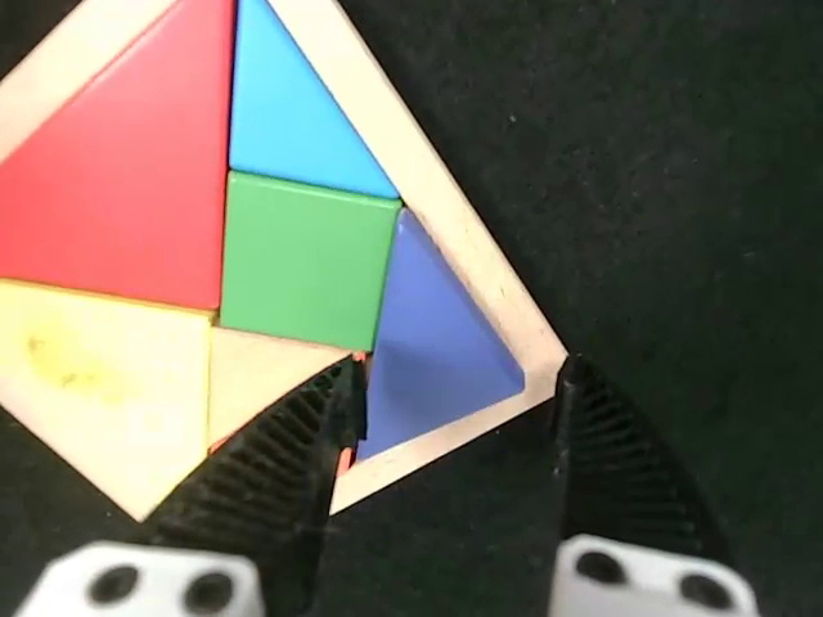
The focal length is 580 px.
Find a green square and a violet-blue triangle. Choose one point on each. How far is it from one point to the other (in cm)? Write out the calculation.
Green square: pixel (306, 259), depth: about 13.2 cm
Violet-blue triangle: pixel (430, 342), depth: about 13.8 cm
Difference in the image plane: about 3.4 cm
Depth difference = 13.8 - 13.2 = 0.6 cm
Distance = sqrt(difference in the image plane^2 + depth difference^2) = sqrt(3.4^2 + 0.6^2) = 3.5 cm
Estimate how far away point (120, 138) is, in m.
0.120
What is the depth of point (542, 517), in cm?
16.7
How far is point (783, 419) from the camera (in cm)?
15.5
